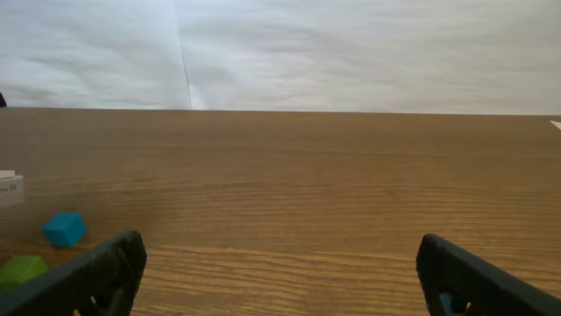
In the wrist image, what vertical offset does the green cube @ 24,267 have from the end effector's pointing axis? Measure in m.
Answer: 0.138 down
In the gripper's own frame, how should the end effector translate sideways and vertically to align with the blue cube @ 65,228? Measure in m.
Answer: 0.237 left / 0.139 down
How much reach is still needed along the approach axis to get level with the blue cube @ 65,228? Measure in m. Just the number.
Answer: 0.162
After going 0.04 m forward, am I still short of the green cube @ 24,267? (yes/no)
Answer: yes
